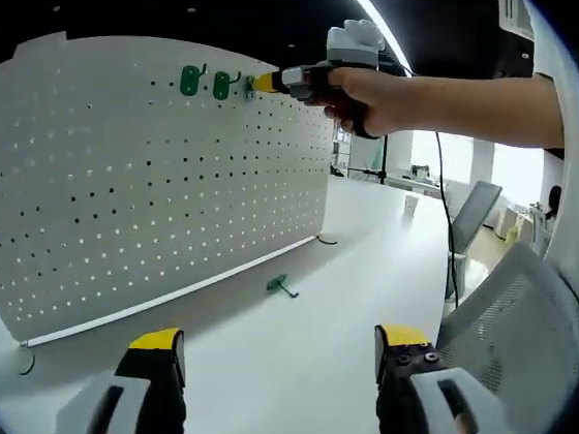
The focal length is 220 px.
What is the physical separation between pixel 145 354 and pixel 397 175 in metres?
4.175

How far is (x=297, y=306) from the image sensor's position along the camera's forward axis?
31.5 centimetres

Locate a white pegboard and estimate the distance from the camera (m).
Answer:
(129, 183), 0.209 m

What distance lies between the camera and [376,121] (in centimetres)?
22.4

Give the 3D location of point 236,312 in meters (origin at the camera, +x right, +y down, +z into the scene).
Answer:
(-0.076, 0.137, 0.288)

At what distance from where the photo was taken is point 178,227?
27.7 centimetres

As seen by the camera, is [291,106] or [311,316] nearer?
[311,316]

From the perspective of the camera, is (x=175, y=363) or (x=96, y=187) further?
(x=96, y=187)

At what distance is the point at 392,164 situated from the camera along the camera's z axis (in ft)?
16.226

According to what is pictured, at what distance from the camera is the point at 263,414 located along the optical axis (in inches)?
5.64

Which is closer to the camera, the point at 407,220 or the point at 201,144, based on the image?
the point at 201,144

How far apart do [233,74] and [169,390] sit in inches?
14.05

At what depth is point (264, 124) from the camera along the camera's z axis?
0.347 m

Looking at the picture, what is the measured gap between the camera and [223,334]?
0.244 m

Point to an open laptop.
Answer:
(471,214)

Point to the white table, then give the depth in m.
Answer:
(285, 390), 0.175 m

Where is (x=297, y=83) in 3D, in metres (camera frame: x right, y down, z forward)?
(0.012, -0.171, 0.242)

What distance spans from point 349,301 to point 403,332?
26.2 centimetres

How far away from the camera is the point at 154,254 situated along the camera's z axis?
25.6 centimetres

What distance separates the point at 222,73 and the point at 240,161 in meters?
0.144
